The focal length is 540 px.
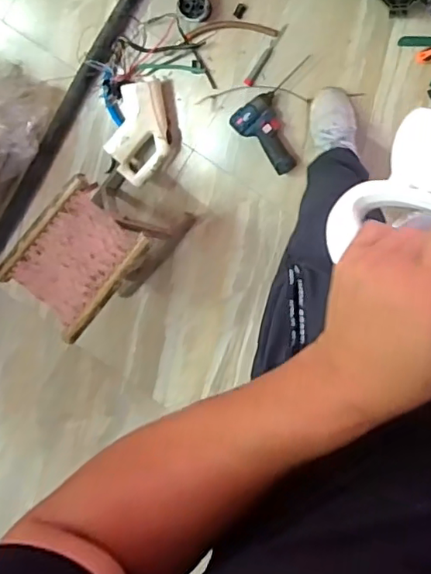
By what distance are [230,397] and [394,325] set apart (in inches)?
4.61

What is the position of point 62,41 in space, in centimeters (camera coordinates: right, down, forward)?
(-41.7, -65.9, 139.3)

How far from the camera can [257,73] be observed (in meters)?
1.245

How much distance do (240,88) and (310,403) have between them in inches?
42.92

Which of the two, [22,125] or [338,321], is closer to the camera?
[338,321]

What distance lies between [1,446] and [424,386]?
1.826 metres

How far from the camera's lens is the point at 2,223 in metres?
1.594

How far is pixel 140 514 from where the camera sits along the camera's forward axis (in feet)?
1.154

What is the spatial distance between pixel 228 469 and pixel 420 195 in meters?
0.197

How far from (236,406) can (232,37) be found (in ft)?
3.644

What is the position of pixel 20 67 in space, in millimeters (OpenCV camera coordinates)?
(-526, -594, 1425)

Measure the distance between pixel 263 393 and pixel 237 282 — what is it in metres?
1.065

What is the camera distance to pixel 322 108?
1.179m

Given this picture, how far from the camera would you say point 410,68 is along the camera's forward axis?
113.9 centimetres

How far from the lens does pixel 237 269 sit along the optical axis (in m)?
1.401

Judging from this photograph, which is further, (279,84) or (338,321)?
(279,84)

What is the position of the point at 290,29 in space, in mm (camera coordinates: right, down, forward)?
(174, -616, 1177)

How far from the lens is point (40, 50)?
4.686 feet

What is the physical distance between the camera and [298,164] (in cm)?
128.4

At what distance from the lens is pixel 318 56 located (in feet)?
3.908
